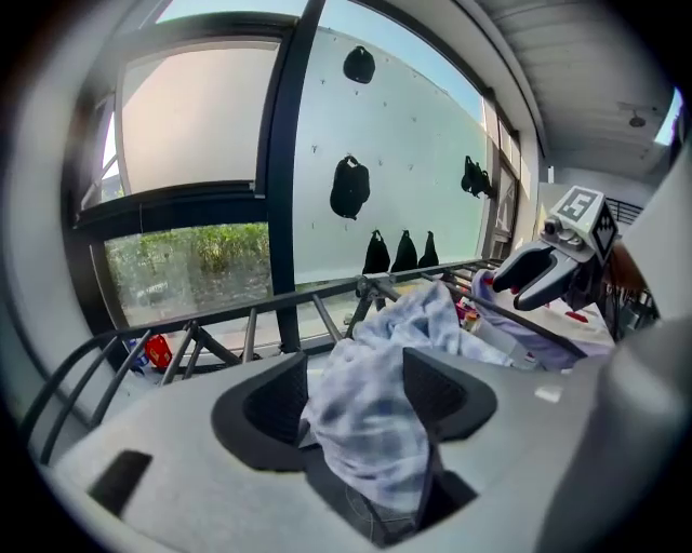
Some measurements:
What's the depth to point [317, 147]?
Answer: 53.1 cm
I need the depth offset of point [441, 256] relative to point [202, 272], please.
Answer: 56.3 cm
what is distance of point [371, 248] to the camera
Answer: 75.6 cm
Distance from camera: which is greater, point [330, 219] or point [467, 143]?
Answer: Point [467, 143]
